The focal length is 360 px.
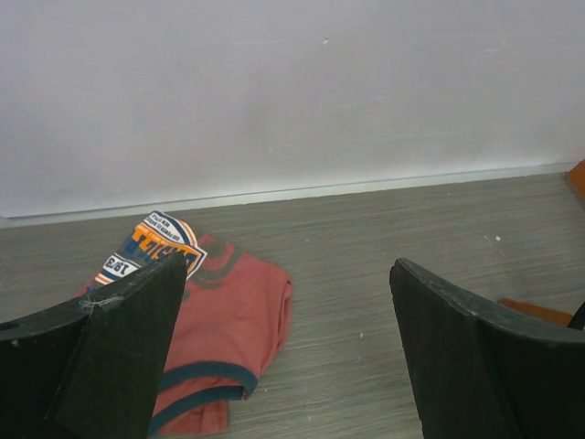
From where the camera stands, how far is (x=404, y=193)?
0.556 metres

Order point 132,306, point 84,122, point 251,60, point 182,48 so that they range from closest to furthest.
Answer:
1. point 132,306
2. point 182,48
3. point 251,60
4. point 84,122

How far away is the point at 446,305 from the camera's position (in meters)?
0.096

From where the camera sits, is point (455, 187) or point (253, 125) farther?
point (455, 187)

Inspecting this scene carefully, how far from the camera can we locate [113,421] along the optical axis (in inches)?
3.57

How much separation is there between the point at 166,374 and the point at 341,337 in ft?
0.665

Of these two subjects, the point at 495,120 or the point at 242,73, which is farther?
the point at 495,120

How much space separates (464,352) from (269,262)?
1.318ft

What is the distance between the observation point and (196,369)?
373 mm

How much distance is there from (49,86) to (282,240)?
315mm

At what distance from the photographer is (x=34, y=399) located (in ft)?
0.210

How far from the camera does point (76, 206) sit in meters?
0.504

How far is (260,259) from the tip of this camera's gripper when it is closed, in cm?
33.8

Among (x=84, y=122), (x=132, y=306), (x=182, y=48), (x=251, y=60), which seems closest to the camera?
(x=132, y=306)

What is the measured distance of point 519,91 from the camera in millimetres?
463

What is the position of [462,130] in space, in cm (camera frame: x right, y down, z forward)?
(24.3, -13.0, 51.0)

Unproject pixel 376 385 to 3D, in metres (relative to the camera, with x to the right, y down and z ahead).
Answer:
(0.096, 0.189, 0.411)

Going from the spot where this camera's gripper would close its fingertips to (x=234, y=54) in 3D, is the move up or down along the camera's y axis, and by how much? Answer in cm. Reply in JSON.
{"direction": "up", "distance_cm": 18.3}

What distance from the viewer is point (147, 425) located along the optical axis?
4.43 inches

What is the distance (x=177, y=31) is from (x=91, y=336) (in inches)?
12.70

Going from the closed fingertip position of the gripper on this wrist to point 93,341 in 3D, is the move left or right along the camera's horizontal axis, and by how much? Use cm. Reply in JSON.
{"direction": "left", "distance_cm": 4.3}

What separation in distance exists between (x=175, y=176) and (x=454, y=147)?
41.4 cm

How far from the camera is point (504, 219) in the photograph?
1.786ft

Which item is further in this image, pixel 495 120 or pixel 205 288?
pixel 495 120

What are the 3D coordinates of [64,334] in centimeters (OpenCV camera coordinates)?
(-4.5, 2.2, 7.0)

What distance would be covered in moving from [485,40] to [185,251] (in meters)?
0.428

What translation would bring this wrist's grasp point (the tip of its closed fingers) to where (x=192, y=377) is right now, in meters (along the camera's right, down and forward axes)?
(-0.102, 0.145, 0.221)
